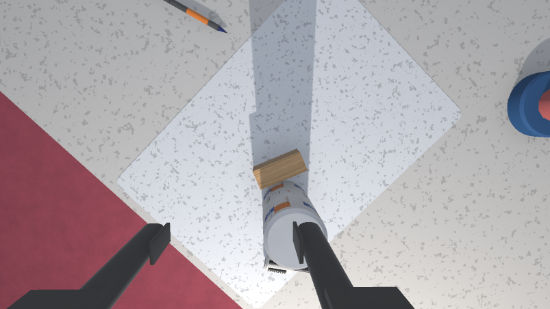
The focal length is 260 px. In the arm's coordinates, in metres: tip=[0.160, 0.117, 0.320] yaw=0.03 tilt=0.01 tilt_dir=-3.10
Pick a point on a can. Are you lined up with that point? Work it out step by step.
Can: at (281, 218)
Going straight down, the gripper lands at: (250, 157)
Gap right in the picture: about 0.036 m
Gap up in the picture: about -0.043 m
Picture right, in the arm's axes = (cos(yaw), sin(yaw)) = (cos(0.03), sin(0.03)) = (1.000, 0.030)
Picture up, in the arm's axes = (-sin(yaw), cos(yaw)) = (-0.030, 1.000)
Move = gap right * picture right + gap up * picture up = 0.036 * (1.000, 0.030) + (-0.043) * (-0.030, 1.000) = (0.037, -0.042) m
Target = tip + move = (0.160, 0.117) + (0.037, -0.042) = (0.197, 0.075) m
Distance to move = sqrt(0.037^2 + (-0.042)^2) = 0.056 m
Lined up (within 0.02 m)? 0.056 >= 0.02, so no
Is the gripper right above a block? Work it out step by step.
Block: at (279, 169)
Going straight down, the gripper lands at: (250, 157)
Gap right in the picture: about 0.040 m
Gap up in the picture: about -0.011 m
Picture right, in the arm's axes = (cos(yaw), sin(yaw)) = (cos(0.03), sin(0.03)) = (1.000, 0.030)
Picture up, in the arm's axes = (-sin(yaw), cos(yaw)) = (-0.030, 1.000)
Move = gap right * picture right + gap up * picture up = 0.040 * (1.000, 0.030) + (-0.011) * (-0.030, 1.000) = (0.040, -0.010) m
Target = tip + move = (0.160, 0.117) + (0.040, -0.010) = (0.200, 0.107) m
Distance to move = sqrt(0.040^2 + (-0.010)^2) = 0.041 m
Lined up (within 0.02 m)? 0.041 >= 0.02, so no
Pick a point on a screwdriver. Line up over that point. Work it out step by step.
Screwdriver: at (278, 269)
Going straight down, the gripper lands at: (250, 157)
Gap right in the picture: about 0.040 m
Gap up in the picture: about -0.159 m
Picture right, in the arm's axes = (cos(yaw), sin(yaw)) = (cos(0.03), sin(0.03)) = (1.000, 0.030)
Picture up, in the arm's axes = (-sin(yaw), cos(yaw)) = (-0.030, 1.000)
Move = gap right * picture right + gap up * picture up = 0.040 * (1.000, 0.030) + (-0.159) * (-0.030, 1.000) = (0.045, -0.158) m
Target = tip + move = (0.160, 0.117) + (0.045, -0.158) = (0.205, -0.041) m
Distance to move = sqrt(0.045^2 + (-0.158)^2) = 0.164 m
Lined up to begin with (within 0.02 m)? 0.164 >= 0.02, so no
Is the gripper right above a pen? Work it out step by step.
Pen: at (179, 5)
Going straight down, the gripper lands at: (250, 157)
Gap right in the picture: about -0.093 m
Gap up in the picture: about 0.206 m
Picture right, in the arm's axes = (cos(yaw), sin(yaw)) = (cos(0.03), sin(0.03)) = (1.000, 0.030)
Picture up, in the arm's axes = (-sin(yaw), cos(yaw)) = (-0.030, 1.000)
Move = gap right * picture right + gap up * picture up = -0.093 * (1.000, 0.030) + 0.206 * (-0.030, 1.000) = (-0.099, 0.203) m
Target = tip + move = (0.160, 0.117) + (-0.099, 0.203) = (0.061, 0.320) m
Distance to move = sqrt((-0.099)^2 + 0.203^2) = 0.226 m
Lined up (within 0.02 m)? 0.226 >= 0.02, so no
